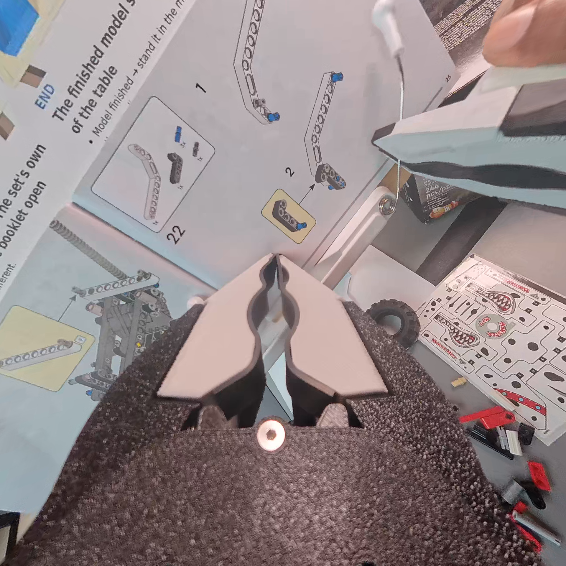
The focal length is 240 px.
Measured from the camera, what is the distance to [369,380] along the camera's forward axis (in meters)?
0.07

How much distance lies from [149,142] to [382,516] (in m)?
0.15

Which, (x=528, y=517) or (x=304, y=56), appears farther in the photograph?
(x=528, y=517)

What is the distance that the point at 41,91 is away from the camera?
0.337ft

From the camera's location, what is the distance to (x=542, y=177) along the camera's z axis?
9.7 centimetres

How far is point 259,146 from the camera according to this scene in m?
0.13

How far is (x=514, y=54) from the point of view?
0.263ft

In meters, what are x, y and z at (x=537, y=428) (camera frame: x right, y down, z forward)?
(0.201, 0.115, 0.187)

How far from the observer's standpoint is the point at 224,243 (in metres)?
0.14

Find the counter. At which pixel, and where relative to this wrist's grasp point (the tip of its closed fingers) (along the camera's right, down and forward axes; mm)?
[459,242], offset (196, -31, 111)

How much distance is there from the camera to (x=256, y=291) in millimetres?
102

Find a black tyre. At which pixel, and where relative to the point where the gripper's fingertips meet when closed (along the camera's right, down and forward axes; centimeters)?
(395, 321), offset (12.6, 5.8, 11.4)

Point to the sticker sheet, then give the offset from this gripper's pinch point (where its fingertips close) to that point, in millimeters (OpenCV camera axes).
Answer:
(496,337), offset (197, 64, 66)

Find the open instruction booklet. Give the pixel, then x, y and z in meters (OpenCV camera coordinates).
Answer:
[189,171], at (-0.048, -0.058, 0.123)

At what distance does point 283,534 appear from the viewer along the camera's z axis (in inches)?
1.54

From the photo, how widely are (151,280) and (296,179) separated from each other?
0.10m

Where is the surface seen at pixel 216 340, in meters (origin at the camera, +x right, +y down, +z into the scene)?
(-0.022, 0.019, 0.079)

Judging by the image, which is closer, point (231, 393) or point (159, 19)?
point (231, 393)

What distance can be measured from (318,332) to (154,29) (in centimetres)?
15.1

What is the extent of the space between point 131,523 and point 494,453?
272 mm

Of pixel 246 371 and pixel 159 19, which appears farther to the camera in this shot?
pixel 159 19
